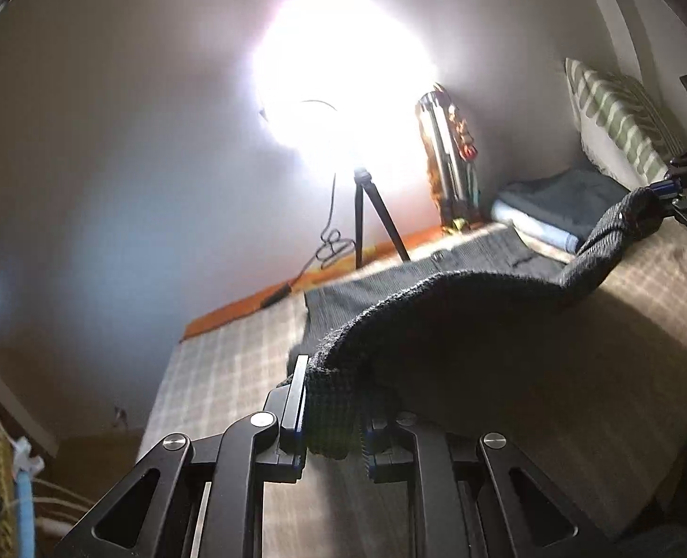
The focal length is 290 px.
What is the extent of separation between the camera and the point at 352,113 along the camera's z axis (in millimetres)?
493

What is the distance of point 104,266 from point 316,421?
27.19 inches

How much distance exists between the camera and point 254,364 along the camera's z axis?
400mm

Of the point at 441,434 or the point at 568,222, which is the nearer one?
the point at 441,434

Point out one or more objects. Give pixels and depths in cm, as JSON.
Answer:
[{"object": "checked bed", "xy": [227, 367], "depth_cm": 41.3}]

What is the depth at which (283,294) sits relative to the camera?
1.812ft

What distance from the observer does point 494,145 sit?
0.58 metres

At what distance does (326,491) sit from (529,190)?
25.25 inches

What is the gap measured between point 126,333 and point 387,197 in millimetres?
720

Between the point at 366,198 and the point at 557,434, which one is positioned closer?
the point at 557,434

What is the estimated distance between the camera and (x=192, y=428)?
0.32 metres

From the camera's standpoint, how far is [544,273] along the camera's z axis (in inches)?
12.83

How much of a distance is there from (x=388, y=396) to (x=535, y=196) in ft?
1.92

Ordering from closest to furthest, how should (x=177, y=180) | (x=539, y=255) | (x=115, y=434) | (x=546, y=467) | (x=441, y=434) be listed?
1. (x=441, y=434)
2. (x=546, y=467)
3. (x=539, y=255)
4. (x=177, y=180)
5. (x=115, y=434)

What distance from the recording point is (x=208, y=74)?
15.76 inches

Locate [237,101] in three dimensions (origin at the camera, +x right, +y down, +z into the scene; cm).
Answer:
(-19.2, -33.0, 43.9)

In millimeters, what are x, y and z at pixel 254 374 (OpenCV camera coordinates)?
(-125, 134, 382)

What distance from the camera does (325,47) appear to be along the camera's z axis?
413 millimetres
